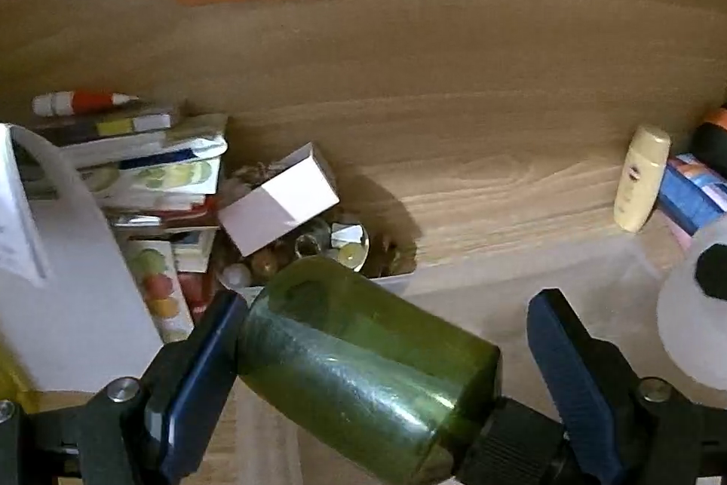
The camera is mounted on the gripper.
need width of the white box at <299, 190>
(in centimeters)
Approx. 3.3 centimeters
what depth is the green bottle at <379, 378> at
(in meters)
Approx. 0.084 meters
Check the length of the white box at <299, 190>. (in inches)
Approx. 3.0 inches
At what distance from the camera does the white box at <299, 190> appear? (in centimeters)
Approx. 27.6 centimeters
